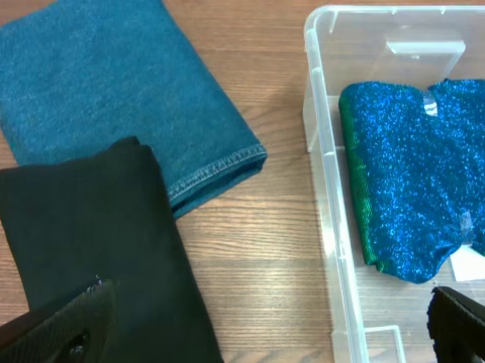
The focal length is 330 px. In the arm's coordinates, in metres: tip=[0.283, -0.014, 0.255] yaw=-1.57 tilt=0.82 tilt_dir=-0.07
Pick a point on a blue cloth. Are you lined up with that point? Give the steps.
Blue cloth: pixel (90, 71)
Going straight down, the gripper lands at: (249, 303)
Error right in the picture ≈ -0.183 m
Error up in the picture ≈ 0.237 m
Picture right, in the arm's axes = (cos(yaw), sin(yaw)) = (cos(-1.57), sin(-1.57)) = (0.001, -1.000)
Picture up, in the arm's axes = (-sin(yaw), cos(yaw)) = (1.000, 0.001)
Move = error right * picture right + error up * picture up = -0.183 * (0.001, -1.000) + 0.237 * (1.000, 0.001) = (0.237, 0.183) m
New position = tip + move = (0.283, -0.014) + (0.237, 0.183) = (0.520, 0.169) m
Length of the move = sqrt(0.237^2 + 0.183^2) = 0.299 m
Lined up (within 0.02 m)? 0.299 >= 0.02, so no
